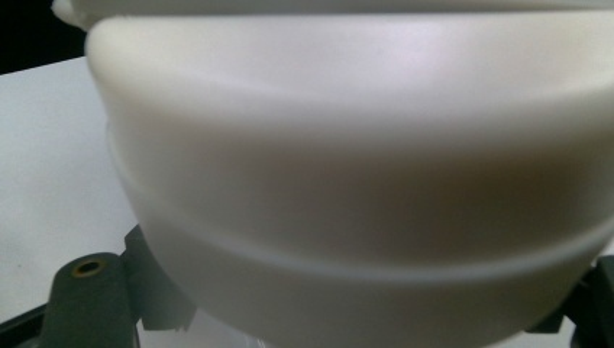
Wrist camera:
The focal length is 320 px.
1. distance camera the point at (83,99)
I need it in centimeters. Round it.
The depth is 27 cm.
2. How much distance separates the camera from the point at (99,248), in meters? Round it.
0.15 m, roughly.
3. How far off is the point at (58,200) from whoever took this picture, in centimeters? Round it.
Maybe 18 cm.
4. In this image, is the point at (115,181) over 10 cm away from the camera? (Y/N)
Y
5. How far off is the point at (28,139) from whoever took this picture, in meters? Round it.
It's roughly 0.22 m from the lens.
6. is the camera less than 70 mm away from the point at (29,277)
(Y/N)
N
